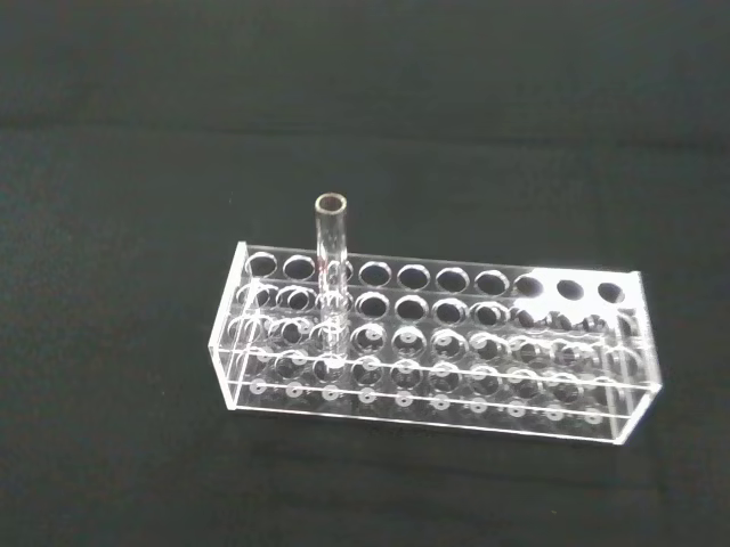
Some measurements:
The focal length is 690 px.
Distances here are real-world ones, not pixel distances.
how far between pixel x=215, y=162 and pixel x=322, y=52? 7.2 in
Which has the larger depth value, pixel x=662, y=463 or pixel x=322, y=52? pixel x=322, y=52
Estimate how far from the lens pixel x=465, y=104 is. 25.5 in
